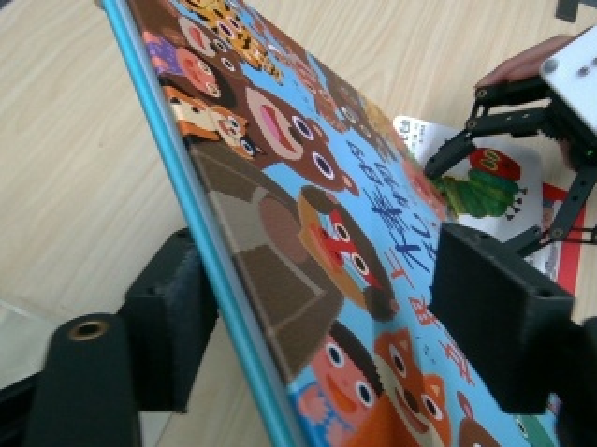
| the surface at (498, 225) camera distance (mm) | 312 |
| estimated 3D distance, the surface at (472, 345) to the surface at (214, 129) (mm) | 73 |
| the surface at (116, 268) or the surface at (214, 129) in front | surface at (214, 129) |
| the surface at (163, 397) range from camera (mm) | 70 |
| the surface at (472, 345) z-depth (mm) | 87 |
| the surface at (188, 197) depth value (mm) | 75 |
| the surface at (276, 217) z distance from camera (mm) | 101 |
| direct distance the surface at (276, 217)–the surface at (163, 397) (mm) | 48 |
